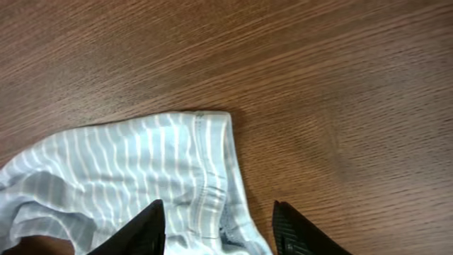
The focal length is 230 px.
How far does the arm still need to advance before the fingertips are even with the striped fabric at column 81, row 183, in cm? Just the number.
8.5

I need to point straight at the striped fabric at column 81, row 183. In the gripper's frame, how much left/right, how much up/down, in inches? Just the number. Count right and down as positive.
[-4.8, 2.1]

